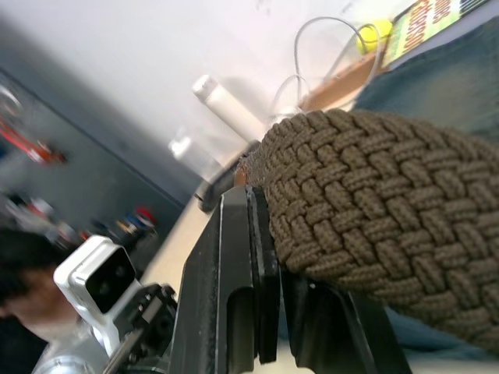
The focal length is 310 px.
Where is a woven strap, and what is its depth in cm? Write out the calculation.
Position in the image: (383, 200)
Endpoints: (356, 292), (424, 122)
Size in pixels = sqrt((424 - 356)^2 + (292 - 122)^2) = 183 px
Actual size ≈ 3.6 cm
Distance = focal length * actual size / size in pixels = 310 * 3.6 / 183 = 6.1 cm
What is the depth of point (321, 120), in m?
0.07
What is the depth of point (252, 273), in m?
0.06
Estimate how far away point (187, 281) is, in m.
0.06
